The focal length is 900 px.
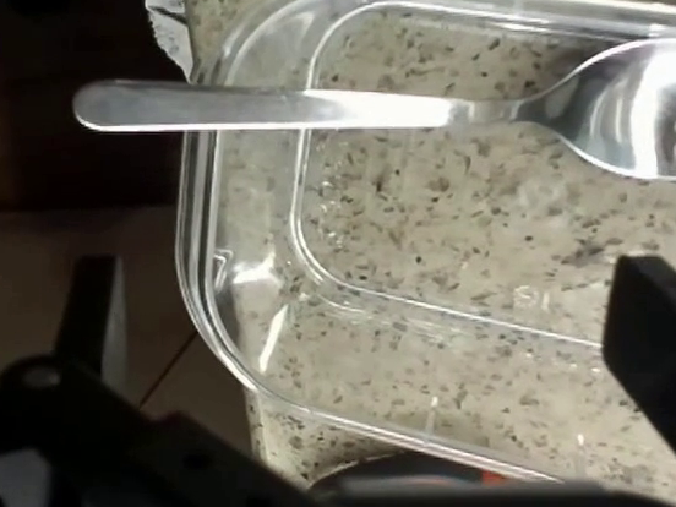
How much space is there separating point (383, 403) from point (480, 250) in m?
0.07

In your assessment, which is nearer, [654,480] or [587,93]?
[587,93]

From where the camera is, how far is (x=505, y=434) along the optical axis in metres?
0.32

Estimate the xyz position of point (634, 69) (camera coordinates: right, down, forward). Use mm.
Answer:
(82, -52, 264)

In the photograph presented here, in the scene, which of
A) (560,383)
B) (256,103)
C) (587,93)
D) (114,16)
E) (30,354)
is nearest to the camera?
(256,103)

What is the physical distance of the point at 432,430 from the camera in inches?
12.79

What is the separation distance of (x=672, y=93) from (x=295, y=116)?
107 mm

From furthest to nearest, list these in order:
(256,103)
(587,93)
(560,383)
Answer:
(560,383), (587,93), (256,103)

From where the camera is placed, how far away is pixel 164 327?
798 mm

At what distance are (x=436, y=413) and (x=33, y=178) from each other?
42.53 inches

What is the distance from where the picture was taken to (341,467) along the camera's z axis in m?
0.34

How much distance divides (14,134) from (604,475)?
3.690 ft

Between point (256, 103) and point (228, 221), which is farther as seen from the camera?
point (228, 221)

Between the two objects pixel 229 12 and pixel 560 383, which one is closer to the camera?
pixel 229 12

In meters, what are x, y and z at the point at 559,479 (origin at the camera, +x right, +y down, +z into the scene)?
(0.072, 0.075, 0.321)

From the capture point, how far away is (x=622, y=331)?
0.17 m

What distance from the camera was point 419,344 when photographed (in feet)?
1.03

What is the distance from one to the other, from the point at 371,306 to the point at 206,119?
0.11 m

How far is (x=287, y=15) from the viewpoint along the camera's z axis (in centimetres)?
28.1

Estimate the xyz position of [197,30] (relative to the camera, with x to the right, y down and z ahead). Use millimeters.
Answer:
(-46, -74, 291)

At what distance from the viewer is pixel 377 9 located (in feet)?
0.91

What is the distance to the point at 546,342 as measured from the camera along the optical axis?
0.30 meters

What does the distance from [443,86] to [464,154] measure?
0.02m
